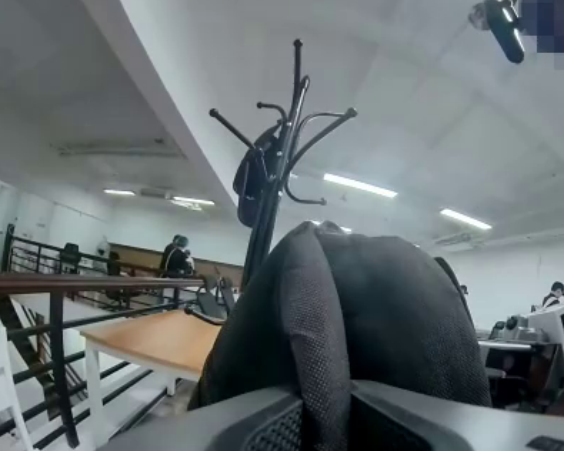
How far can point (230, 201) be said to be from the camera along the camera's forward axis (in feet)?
10.241

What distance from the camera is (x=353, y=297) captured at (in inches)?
4.44

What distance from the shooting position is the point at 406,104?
2.330 metres

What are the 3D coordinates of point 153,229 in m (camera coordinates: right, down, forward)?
(-3.385, -0.015, 5.593)

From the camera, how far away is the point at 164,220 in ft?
18.661

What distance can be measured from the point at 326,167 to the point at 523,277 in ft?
15.700

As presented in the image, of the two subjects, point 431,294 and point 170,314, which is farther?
point 170,314

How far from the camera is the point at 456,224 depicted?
418.8cm

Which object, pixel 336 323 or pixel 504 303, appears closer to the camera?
pixel 336 323

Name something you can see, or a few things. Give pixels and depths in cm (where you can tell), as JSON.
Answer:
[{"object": "mesh shoulder strap", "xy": [314, 381]}, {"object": "bag", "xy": [379, 310], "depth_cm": 10.5}]

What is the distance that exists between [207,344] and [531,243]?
5.926m

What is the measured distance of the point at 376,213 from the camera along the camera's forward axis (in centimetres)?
491.1

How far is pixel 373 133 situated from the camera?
9.742ft

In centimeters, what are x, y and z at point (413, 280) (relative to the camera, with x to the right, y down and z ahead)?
(7.7, 3.0, 10.8)

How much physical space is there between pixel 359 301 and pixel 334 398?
5.5 cm

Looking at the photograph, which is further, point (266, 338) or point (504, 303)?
point (504, 303)

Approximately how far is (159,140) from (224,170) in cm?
186.4

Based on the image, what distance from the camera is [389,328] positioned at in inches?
3.86
